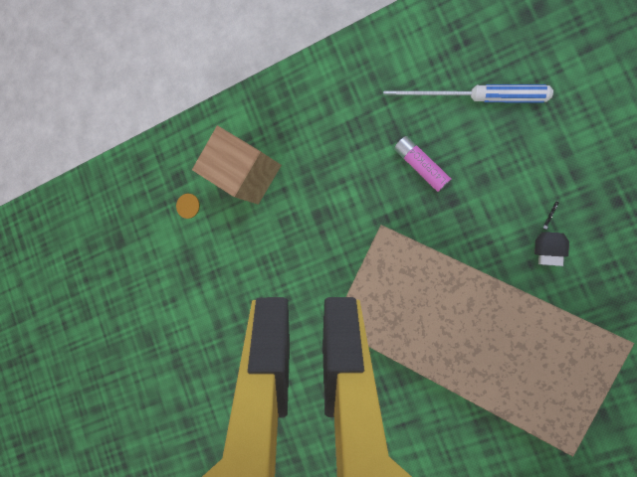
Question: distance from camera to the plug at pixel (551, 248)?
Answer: 0.317 meters

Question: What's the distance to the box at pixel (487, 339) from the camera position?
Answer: 0.309 meters

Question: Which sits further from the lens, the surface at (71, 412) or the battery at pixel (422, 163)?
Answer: The surface at (71, 412)

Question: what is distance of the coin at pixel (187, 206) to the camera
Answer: 0.393 meters

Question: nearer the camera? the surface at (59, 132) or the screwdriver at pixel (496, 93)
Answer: The screwdriver at pixel (496, 93)

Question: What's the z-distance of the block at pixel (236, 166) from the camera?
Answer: 0.328 meters

